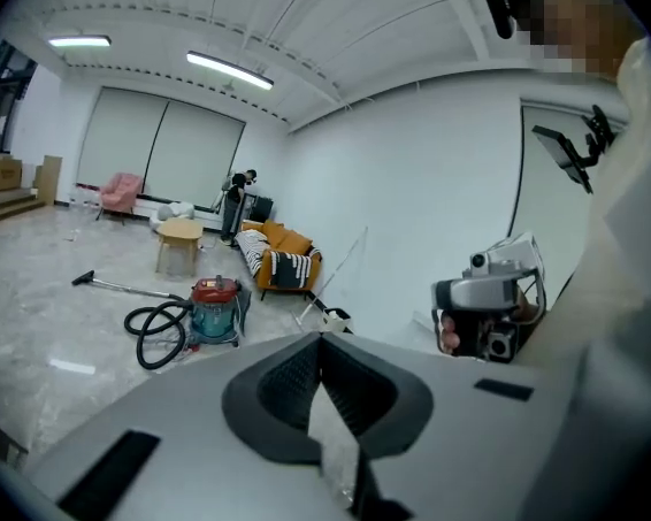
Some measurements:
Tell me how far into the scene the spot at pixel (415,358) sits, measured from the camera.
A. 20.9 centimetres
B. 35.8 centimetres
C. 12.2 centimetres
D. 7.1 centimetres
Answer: D
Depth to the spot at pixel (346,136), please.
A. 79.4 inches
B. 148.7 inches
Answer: A
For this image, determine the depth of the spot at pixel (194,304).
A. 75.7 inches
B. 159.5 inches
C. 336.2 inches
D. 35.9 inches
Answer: D
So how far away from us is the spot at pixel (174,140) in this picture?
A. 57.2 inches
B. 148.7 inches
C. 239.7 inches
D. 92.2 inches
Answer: D
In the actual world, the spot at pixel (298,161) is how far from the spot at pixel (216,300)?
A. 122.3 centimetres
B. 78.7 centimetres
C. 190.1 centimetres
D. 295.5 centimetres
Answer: D
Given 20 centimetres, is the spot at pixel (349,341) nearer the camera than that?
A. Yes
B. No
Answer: A
